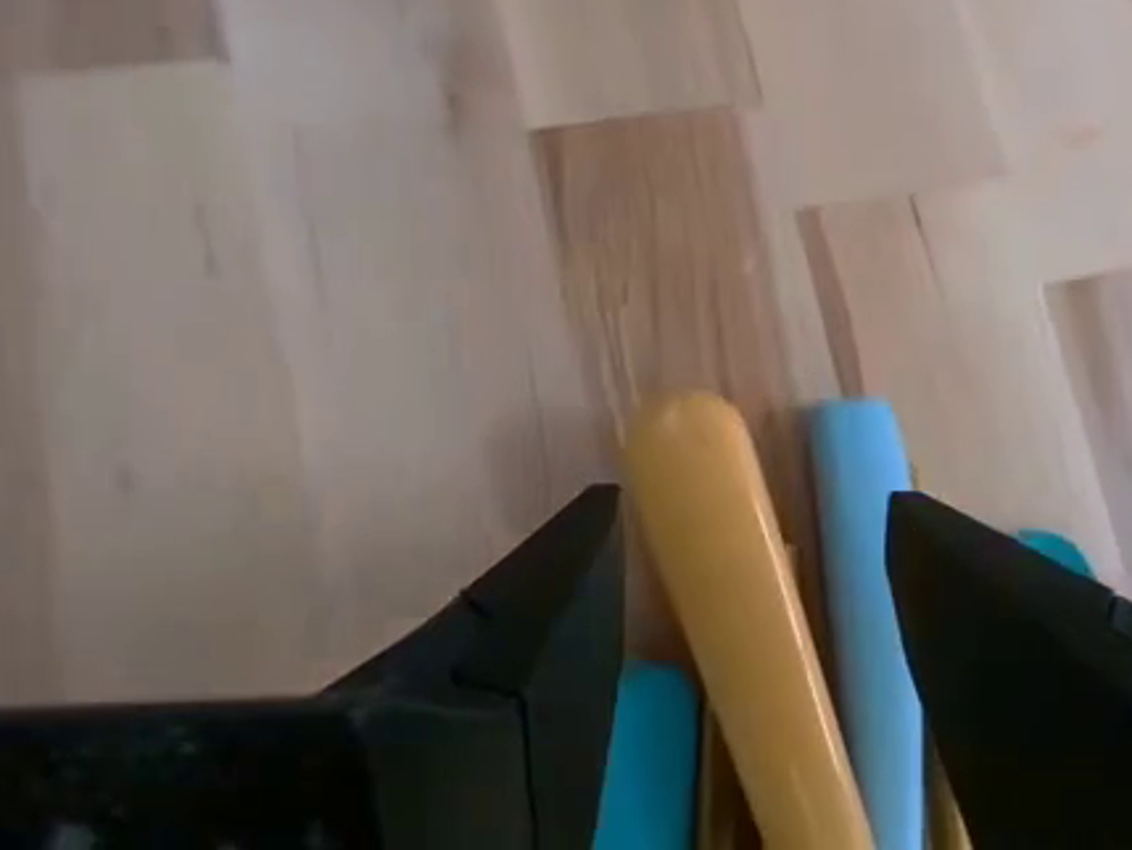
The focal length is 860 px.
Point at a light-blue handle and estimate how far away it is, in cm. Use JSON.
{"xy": [858, 457], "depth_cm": 14.1}
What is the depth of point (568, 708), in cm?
7.1
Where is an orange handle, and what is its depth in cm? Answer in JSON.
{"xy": [695, 476], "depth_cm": 12.4}
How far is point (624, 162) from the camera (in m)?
0.147
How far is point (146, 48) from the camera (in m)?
0.131
